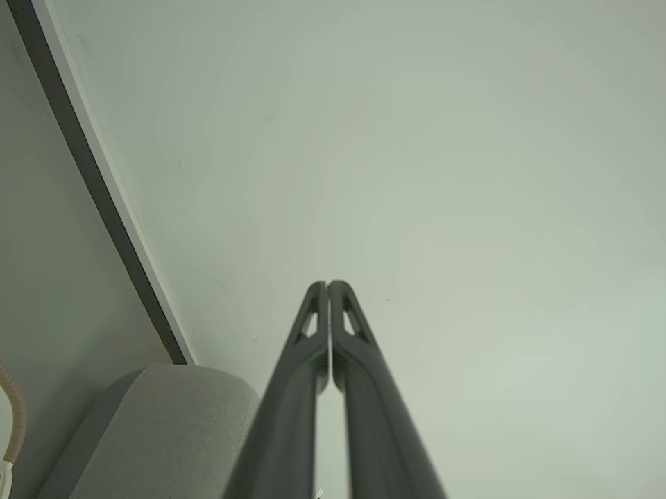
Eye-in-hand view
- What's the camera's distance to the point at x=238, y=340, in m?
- 0.873 meters
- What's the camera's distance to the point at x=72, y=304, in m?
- 0.595 meters
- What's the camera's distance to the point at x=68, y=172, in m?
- 0.595 meters
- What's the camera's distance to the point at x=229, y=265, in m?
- 0.743 meters
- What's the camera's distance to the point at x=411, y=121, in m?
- 0.583 meters
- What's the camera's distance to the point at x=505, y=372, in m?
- 0.917 meters
